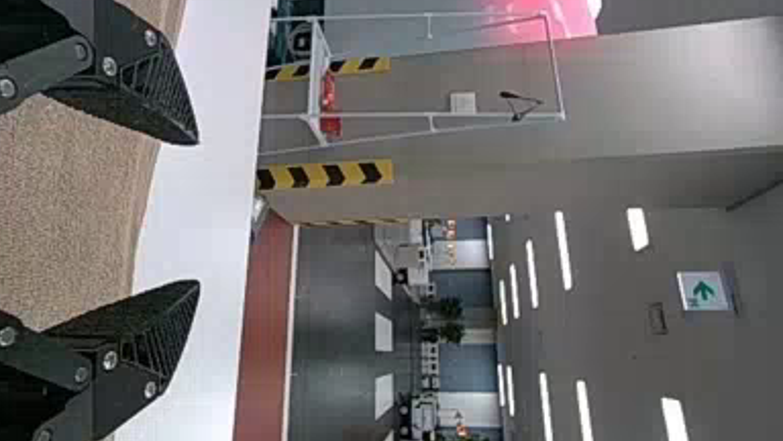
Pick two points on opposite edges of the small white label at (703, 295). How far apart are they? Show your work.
Physical size ~ 21.5 cm
Edges: (703, 272), (703, 309)
Size in pixels = 309 - 272 = 37 px
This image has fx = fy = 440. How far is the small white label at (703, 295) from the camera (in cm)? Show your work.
Depth = focal length * physical size / size in pixels = 440 * 21.5 / 37 = 255.7 cm
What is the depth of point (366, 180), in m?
2.269
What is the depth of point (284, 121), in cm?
236.9
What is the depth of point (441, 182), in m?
2.295
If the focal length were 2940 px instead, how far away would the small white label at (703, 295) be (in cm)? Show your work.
Depth = focal length * physical size / size in pixels = 2940 * 21.5 / 37 = 1708.4 cm
